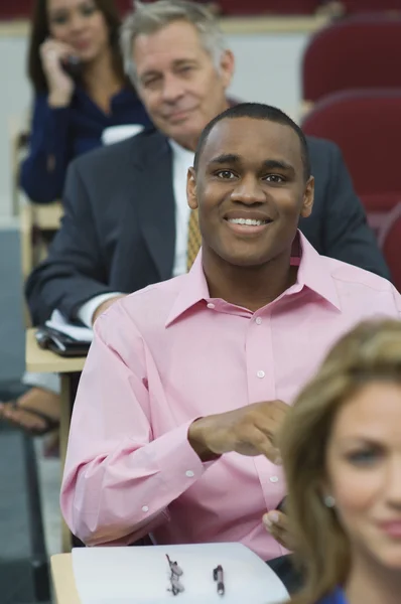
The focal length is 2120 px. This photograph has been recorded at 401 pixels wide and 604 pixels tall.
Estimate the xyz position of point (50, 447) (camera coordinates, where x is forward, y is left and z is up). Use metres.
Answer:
(6.08, 0.43, -0.42)

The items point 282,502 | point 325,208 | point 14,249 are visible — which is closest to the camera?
point 282,502

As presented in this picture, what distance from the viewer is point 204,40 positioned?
4.86 metres

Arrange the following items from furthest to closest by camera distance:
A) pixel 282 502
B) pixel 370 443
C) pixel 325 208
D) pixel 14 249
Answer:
pixel 14 249 → pixel 325 208 → pixel 282 502 → pixel 370 443

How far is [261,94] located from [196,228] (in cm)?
600

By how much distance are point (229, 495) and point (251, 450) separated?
44cm

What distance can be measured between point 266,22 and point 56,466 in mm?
4858

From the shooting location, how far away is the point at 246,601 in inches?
93.7

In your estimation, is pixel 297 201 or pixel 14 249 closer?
pixel 297 201

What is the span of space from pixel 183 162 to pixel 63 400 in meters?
0.67

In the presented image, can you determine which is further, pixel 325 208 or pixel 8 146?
pixel 8 146

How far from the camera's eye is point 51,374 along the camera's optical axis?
18.4 feet

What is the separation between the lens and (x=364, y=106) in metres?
5.95

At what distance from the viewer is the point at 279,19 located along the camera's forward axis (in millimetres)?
10426

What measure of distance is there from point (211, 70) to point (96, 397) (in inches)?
81.4

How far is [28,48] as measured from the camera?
7400mm

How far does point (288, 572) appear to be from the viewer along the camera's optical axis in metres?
2.64

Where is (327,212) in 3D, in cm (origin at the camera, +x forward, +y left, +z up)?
(429, -26, 18)

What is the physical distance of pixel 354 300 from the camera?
10.0 ft

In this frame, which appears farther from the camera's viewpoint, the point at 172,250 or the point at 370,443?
the point at 172,250

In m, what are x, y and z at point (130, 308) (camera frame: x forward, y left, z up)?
(3.04, 0.10, -0.01)

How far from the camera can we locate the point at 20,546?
5073 millimetres

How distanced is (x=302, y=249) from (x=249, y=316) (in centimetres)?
18
